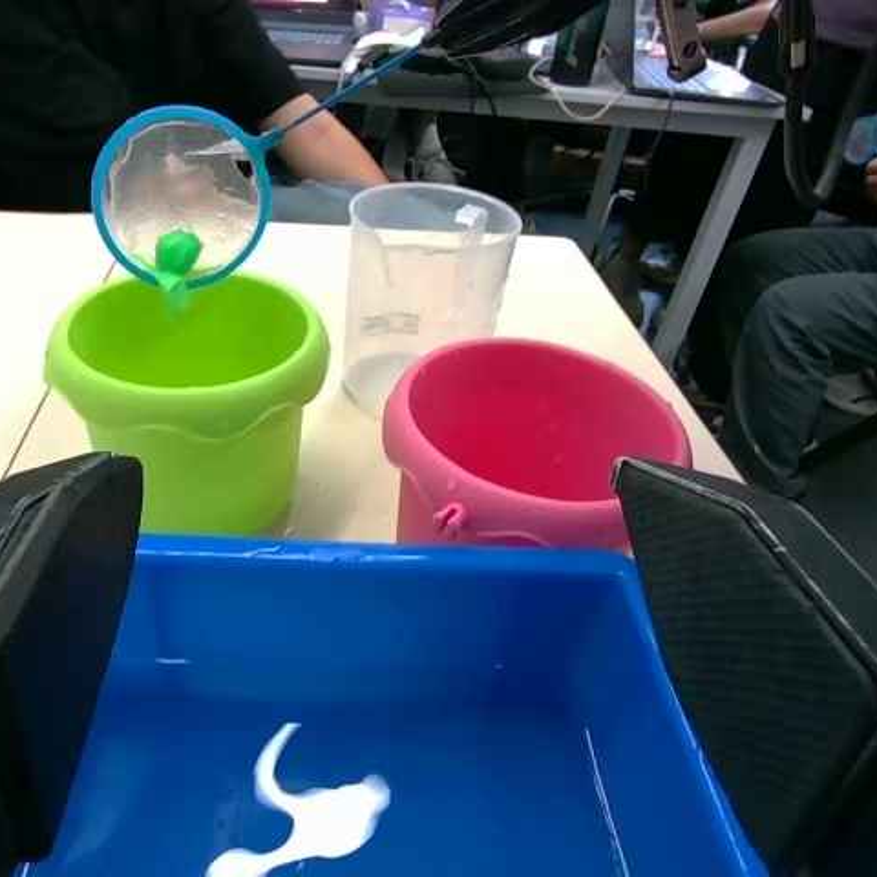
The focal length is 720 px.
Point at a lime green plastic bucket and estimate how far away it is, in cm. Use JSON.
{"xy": [200, 393], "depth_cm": 24.9}
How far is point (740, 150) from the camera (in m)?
1.021
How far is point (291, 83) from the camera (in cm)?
95.6
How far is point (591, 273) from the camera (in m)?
0.600
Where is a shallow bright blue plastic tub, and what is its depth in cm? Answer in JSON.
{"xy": [492, 680], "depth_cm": 23.9}
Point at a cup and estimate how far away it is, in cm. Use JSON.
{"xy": [452, 278], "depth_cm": 35.9}
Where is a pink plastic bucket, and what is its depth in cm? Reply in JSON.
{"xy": [508, 430], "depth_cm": 31.4}
